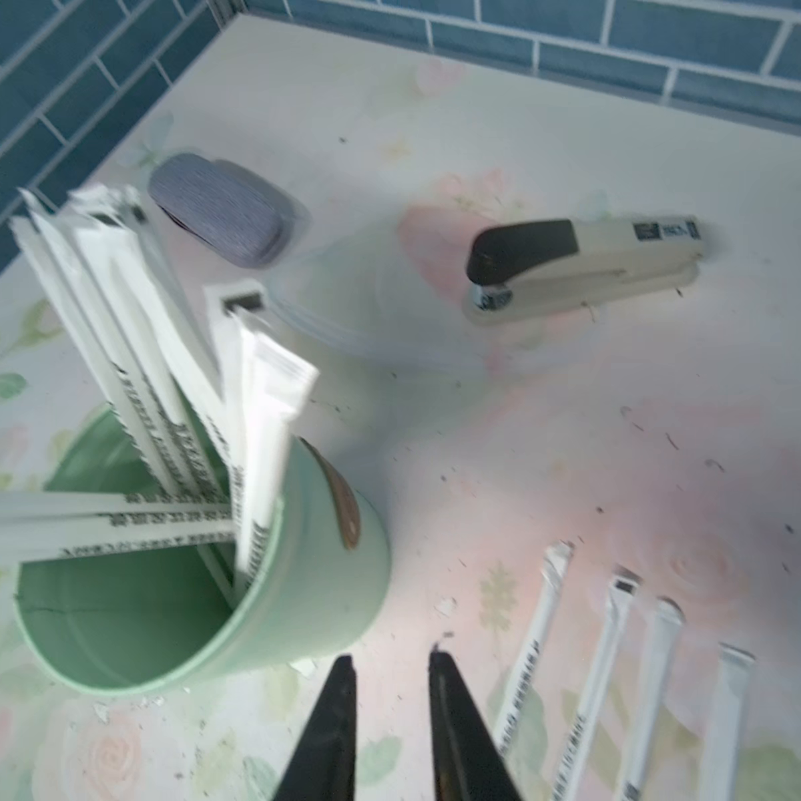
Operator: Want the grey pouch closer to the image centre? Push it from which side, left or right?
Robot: Left.
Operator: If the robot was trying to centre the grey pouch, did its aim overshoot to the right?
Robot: Yes.
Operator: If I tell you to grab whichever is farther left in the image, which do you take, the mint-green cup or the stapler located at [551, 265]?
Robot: The mint-green cup.
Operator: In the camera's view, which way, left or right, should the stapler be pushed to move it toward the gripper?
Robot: Left.
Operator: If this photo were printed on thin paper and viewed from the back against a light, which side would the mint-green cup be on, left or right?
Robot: Right.
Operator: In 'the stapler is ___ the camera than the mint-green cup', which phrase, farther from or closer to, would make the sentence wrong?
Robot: Closer to.
